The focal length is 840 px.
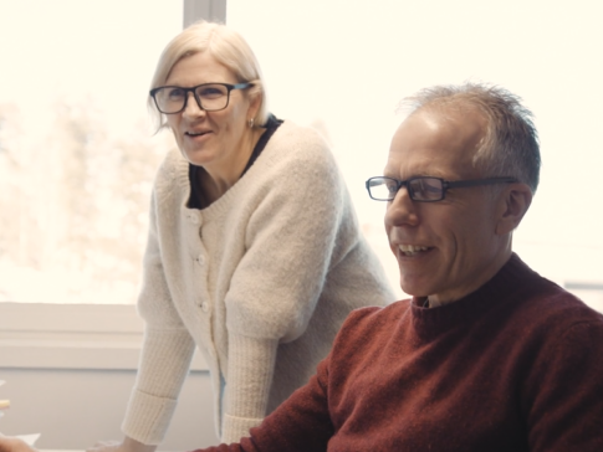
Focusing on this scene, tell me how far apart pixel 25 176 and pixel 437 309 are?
6.19 ft

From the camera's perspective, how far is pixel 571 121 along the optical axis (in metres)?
2.88

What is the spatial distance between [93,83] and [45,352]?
0.87m

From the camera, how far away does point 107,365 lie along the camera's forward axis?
8.04 ft

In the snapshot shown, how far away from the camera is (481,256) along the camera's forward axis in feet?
3.68

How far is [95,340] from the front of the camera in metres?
2.63

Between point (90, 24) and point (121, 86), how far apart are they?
23 centimetres

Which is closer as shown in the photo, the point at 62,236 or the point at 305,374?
the point at 305,374

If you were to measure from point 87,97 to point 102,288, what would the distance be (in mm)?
621

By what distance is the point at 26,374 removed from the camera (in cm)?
244

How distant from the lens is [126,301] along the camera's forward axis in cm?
271

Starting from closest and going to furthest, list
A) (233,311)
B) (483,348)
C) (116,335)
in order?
(483,348) < (233,311) < (116,335)

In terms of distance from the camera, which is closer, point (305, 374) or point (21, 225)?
point (305, 374)

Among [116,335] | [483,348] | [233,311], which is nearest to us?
[483,348]

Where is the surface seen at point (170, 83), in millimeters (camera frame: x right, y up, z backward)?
(-255, 278, -1635)

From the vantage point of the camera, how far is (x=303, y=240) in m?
1.52

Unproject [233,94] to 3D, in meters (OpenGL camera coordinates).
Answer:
(-0.13, 0.26, -1.64)

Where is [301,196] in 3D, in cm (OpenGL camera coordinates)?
(0, 5, -153)

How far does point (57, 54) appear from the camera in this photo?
268cm

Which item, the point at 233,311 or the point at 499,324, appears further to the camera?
the point at 233,311

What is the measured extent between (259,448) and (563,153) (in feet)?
6.43

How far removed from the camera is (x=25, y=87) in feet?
8.75

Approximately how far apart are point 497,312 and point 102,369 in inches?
64.8
